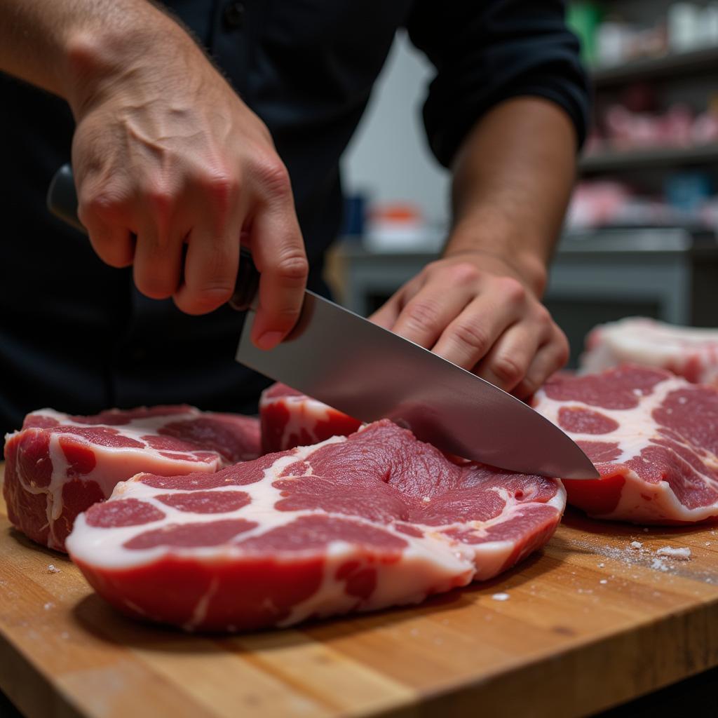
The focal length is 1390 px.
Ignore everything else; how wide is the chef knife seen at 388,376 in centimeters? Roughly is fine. 5 centimeters.
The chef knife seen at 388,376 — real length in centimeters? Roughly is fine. 32 centimeters.
